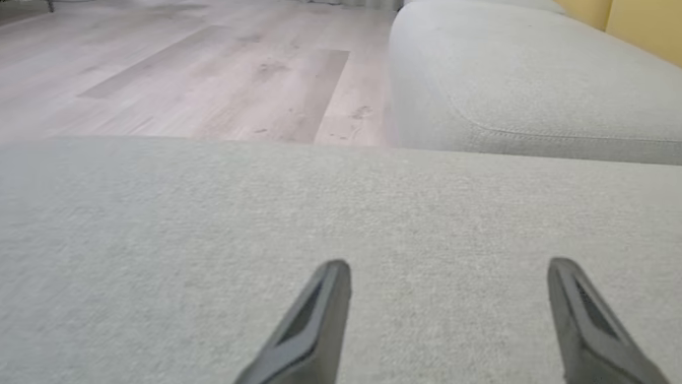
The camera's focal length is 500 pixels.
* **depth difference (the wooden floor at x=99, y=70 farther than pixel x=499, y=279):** 1.690 metres.
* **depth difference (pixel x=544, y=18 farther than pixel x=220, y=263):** 0.945 metres.
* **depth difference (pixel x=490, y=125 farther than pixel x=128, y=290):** 0.354 metres.
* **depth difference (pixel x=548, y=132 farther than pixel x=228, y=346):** 0.373 metres.
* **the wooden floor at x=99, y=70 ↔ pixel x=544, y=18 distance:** 1.508 metres.
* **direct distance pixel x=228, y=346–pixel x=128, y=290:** 0.065 metres.
